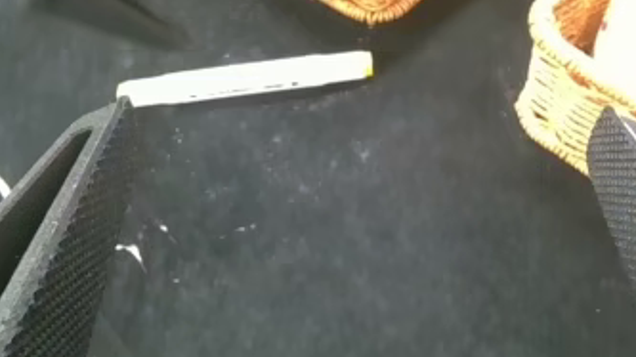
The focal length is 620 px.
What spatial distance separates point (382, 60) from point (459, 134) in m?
0.070

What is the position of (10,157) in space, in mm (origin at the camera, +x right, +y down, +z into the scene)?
(-185, -13, 373)

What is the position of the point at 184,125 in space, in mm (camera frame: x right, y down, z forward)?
(-79, -32, 366)

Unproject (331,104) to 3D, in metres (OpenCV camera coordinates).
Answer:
(0.008, -0.043, 0.356)

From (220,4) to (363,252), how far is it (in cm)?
21.1

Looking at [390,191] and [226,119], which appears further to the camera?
[226,119]

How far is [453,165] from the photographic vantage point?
1.055 feet

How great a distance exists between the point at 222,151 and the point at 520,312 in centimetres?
17.8

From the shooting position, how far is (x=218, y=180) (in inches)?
13.43

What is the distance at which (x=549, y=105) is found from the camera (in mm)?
306

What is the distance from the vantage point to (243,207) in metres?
0.329

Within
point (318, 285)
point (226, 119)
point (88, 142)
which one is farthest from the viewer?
point (226, 119)

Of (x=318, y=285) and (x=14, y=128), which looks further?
(x=14, y=128)

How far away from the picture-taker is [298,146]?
34.5 cm

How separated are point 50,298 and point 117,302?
0.237m

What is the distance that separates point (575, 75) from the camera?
0.265 meters

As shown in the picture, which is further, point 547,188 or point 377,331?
point 547,188

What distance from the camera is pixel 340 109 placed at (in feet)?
1.159

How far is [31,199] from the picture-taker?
0.320 ft

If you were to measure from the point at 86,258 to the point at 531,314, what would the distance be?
22.3cm

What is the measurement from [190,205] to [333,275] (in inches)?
3.54

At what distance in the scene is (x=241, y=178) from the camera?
0.339m

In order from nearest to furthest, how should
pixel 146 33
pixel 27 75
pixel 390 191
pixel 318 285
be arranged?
1. pixel 146 33
2. pixel 318 285
3. pixel 390 191
4. pixel 27 75
